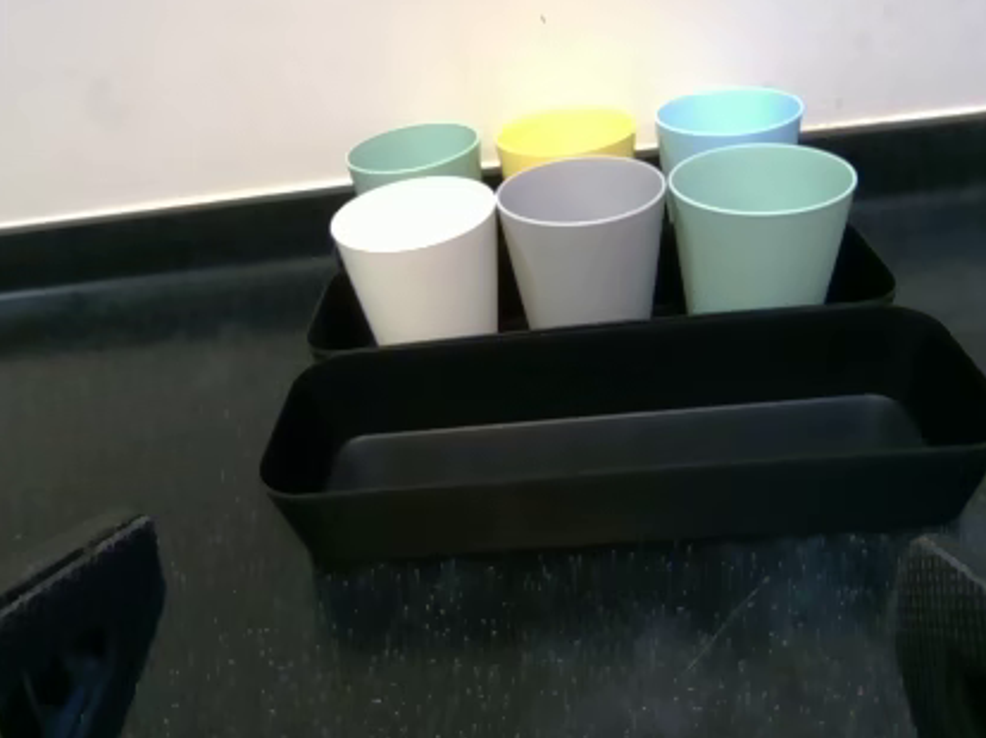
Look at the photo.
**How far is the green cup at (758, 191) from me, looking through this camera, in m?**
0.357

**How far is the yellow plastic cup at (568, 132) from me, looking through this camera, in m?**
0.428

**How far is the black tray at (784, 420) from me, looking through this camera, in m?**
0.325

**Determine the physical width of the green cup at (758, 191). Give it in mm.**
68

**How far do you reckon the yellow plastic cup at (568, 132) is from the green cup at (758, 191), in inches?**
4.6

